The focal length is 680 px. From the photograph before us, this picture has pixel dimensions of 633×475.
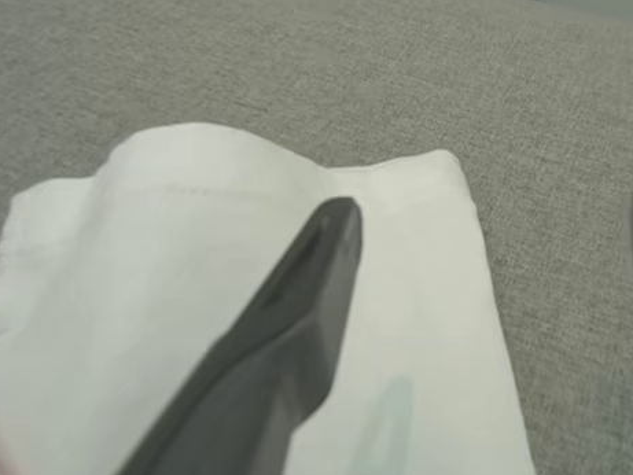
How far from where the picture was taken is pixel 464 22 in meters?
0.26

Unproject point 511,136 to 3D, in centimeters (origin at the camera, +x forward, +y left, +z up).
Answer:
(21.0, -6.2, 3.2)

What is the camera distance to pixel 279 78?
0.766 feet

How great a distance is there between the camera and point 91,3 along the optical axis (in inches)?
10.43

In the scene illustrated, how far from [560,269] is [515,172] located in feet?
0.12

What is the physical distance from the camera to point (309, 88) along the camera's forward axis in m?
0.23

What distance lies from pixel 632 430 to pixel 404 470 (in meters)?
0.05

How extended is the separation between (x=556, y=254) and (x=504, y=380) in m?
0.04

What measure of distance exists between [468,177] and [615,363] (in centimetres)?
6.9

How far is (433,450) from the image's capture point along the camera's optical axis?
152 millimetres

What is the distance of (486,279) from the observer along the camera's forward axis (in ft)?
0.57

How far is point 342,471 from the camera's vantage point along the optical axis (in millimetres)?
152

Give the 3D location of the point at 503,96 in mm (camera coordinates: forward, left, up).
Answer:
(224, -64, 48)

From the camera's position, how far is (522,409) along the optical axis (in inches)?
6.10

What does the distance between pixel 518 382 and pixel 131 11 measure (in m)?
0.19

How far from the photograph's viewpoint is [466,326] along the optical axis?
0.17 meters

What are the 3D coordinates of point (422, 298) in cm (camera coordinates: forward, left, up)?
(17.3, -2.7, -1.6)

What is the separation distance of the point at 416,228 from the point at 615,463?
7.7 centimetres
